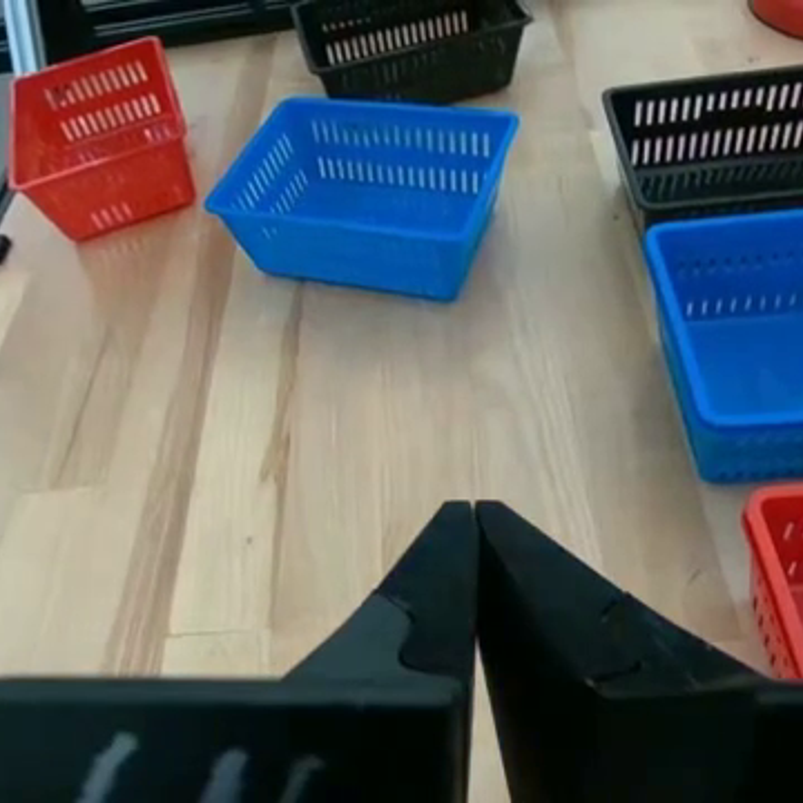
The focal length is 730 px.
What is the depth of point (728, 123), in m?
0.425
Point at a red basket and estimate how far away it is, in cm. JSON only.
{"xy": [97, 114], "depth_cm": 54.4}
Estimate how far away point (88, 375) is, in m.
0.405
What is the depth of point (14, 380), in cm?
41.2
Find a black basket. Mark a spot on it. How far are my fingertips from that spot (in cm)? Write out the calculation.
Where the fingertips would meet: at (473, 527), depth: about 10.9 cm
Black basket: at (424, 52), depth: about 48.1 cm
Forward = object depth - fingertip depth = 48.1 - 10.9 = 37.2 cm
Right of the fingertips: about 0.4 cm
Down from the fingertips: about -25.3 cm
Total distance = sqrt(forward^2 + right^2 + down^2) = sqrt(37.2^2 + 0.4^2 + (-25.3)^2) = 45.0 cm
